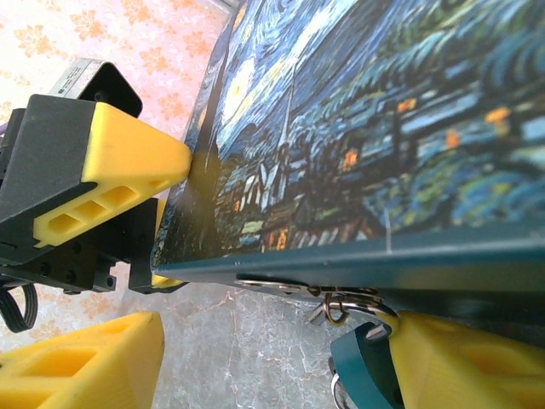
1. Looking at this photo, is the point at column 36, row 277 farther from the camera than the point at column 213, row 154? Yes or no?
yes
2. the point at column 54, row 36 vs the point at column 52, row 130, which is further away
the point at column 54, row 36
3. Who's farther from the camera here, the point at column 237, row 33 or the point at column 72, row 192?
the point at column 237, row 33
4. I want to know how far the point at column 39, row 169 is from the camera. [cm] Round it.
12 cm
